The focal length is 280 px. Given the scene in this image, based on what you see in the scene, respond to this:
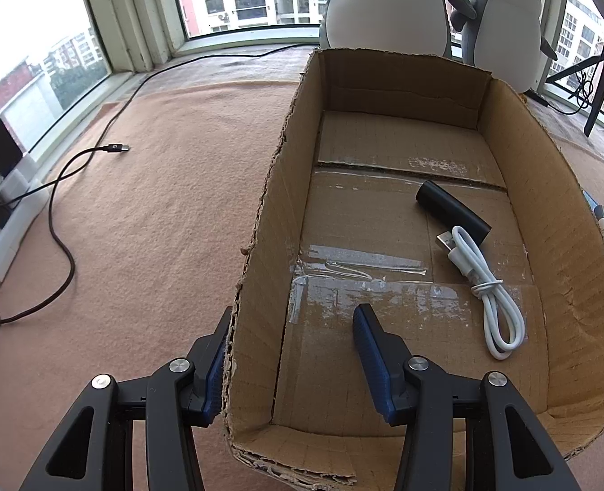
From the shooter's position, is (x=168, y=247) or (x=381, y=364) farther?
(x=168, y=247)

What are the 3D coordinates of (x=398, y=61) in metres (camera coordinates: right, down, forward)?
(0.079, -0.150, 0.180)

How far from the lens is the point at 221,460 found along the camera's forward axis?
3.84 inches

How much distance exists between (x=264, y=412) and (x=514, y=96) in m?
0.27

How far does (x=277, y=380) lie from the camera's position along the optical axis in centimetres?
11.4

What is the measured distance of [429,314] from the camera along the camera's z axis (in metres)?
0.13

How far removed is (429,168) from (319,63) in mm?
120

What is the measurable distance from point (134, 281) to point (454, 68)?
0.29m

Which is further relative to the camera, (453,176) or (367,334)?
(453,176)

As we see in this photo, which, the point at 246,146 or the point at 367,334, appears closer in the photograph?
the point at 367,334

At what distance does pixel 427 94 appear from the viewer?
0.646 feet

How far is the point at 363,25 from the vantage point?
0.792 feet

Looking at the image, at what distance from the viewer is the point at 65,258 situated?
0.538ft

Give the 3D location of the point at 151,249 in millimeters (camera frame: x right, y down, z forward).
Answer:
(-100, 3, 164)

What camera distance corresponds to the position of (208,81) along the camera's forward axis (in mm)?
309

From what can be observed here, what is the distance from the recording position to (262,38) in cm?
36.6

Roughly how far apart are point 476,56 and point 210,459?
0.48 meters
